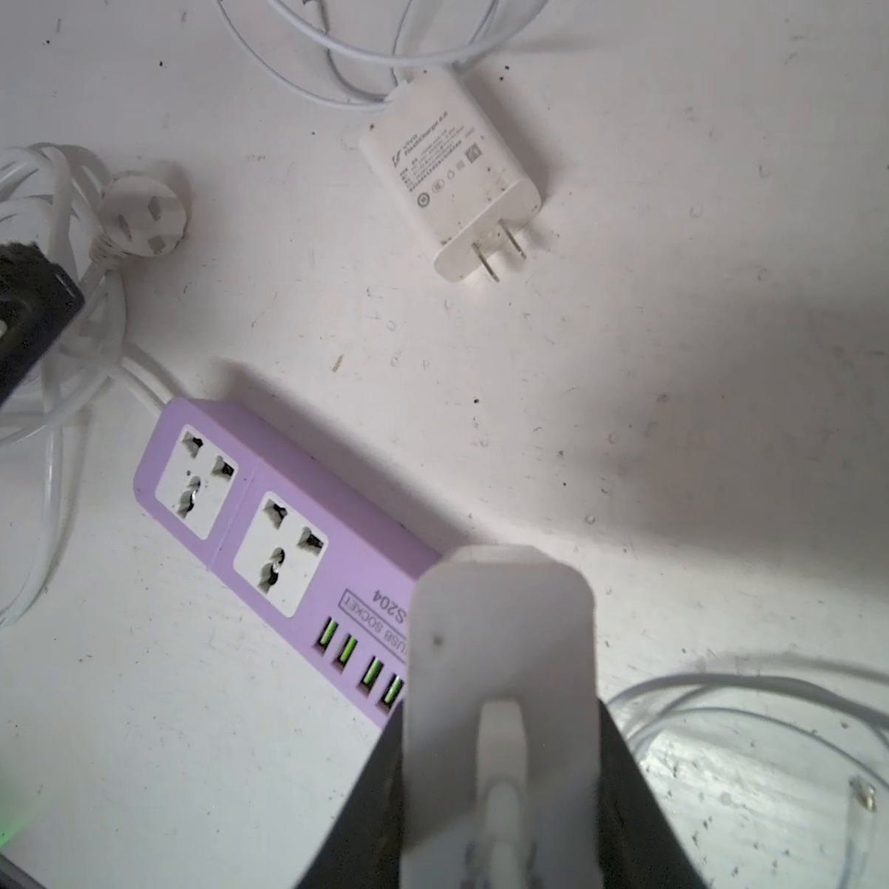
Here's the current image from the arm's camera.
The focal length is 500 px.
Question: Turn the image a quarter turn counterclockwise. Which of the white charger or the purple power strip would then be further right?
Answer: The purple power strip.

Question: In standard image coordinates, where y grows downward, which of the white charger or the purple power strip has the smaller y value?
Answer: The white charger.

